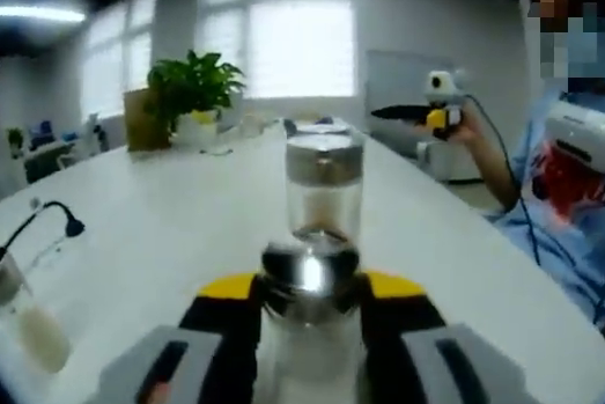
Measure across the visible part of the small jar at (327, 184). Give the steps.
Physical span ≈ 5.0 cm
Edges: (287, 182), (361, 186)
Span in the image = sqrt((361 - 287)^2 + (186 - 182)^2) = 74 px
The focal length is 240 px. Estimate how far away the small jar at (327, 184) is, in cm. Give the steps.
Depth = focal length * physical span / span in the image = 240 * 5.0 / 74 = 16.2 cm
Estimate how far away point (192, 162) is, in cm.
61.1
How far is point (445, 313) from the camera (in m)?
0.145
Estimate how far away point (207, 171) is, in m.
0.523
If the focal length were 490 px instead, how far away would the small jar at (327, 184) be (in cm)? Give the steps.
Depth = focal length * physical span / span in the image = 490 * 5.0 / 74 = 33.1 cm
